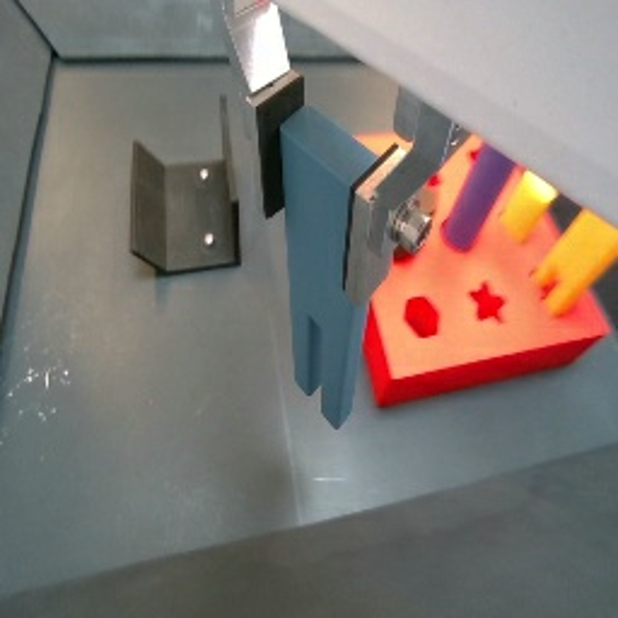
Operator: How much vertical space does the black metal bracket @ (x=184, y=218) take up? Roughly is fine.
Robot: I'd say 0.05 metres.
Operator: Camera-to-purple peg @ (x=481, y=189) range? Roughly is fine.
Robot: 0.33 metres or so.
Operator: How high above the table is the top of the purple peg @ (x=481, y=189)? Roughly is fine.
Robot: It reaches 0.14 metres.
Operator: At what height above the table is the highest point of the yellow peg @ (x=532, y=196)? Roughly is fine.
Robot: It reaches 0.10 metres.
